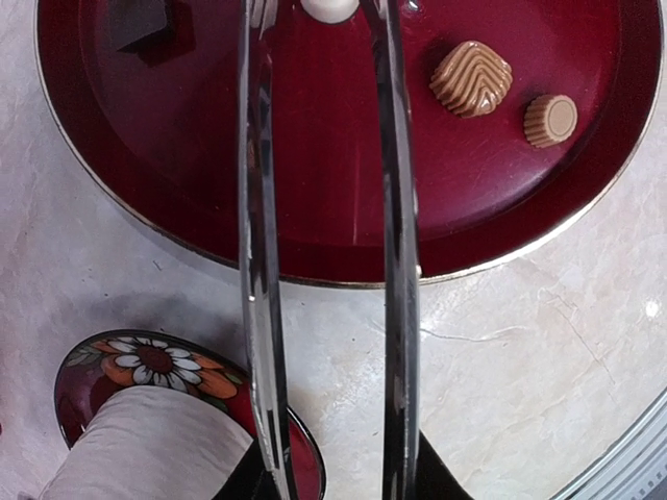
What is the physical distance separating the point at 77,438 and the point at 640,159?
1.162 ft

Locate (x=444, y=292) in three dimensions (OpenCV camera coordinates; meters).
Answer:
(0.049, 0.018, 0.159)

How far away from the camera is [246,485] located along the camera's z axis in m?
0.062

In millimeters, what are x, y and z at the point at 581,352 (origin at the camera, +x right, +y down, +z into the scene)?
(137, 56, 167)

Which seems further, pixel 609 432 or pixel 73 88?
pixel 609 432

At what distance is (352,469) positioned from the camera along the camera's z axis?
0.182 metres

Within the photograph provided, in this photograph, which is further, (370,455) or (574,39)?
(370,455)

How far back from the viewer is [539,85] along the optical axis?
0.135 meters

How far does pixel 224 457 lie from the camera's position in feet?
0.447

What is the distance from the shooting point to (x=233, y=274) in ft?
0.515

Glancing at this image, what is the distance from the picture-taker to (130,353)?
0.505 feet

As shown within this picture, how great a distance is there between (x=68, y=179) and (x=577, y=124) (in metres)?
0.246

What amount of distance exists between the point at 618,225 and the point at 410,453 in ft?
0.545

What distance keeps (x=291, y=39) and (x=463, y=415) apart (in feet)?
0.649

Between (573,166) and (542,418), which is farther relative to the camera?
(542,418)

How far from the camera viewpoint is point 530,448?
182mm

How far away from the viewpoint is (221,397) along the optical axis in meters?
0.162
